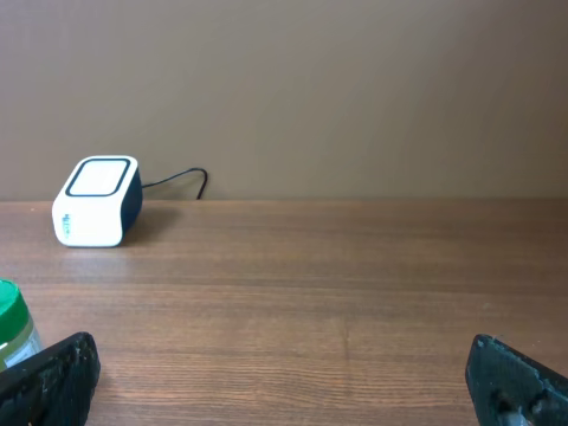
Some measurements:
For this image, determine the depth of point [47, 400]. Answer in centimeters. Maybe 7.6 centimeters.
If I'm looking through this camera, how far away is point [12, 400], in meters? Somewhere near 0.066 meters.
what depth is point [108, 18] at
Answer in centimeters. That's 53.4 centimeters.
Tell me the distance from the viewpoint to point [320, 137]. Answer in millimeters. Its depth is about 608 millimeters.
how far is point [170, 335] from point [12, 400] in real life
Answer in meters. Roughly 0.310 meters in a straight line.
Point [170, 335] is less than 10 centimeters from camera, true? no
